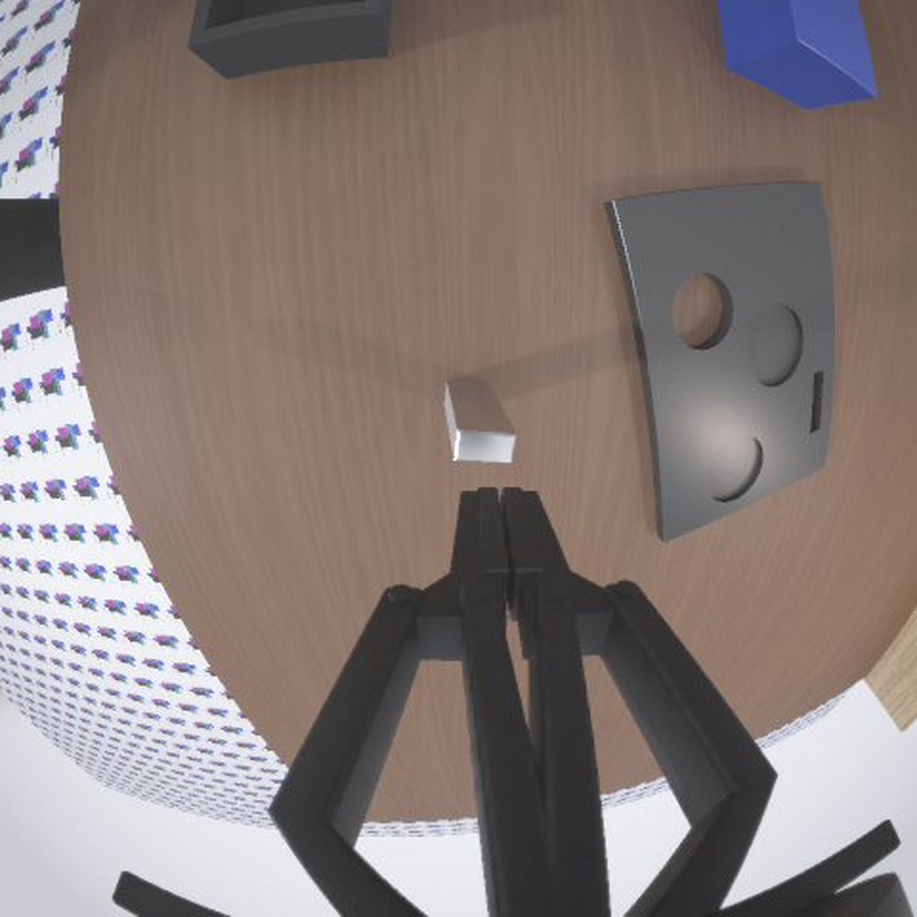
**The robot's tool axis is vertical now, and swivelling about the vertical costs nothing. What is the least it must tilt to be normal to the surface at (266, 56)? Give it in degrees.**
90

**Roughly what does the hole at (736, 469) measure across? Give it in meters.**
0.046

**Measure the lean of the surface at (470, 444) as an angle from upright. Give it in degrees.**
89

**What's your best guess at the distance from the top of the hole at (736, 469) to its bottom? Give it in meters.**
0.004

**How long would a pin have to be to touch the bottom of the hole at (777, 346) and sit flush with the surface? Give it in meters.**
0.005

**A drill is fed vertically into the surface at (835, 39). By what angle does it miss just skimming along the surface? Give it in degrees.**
90

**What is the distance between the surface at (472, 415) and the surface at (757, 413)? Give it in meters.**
0.176

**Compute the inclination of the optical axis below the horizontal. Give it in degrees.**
63

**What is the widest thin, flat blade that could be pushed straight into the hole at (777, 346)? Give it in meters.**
0.048

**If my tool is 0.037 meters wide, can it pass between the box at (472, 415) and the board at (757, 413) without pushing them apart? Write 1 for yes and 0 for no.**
1

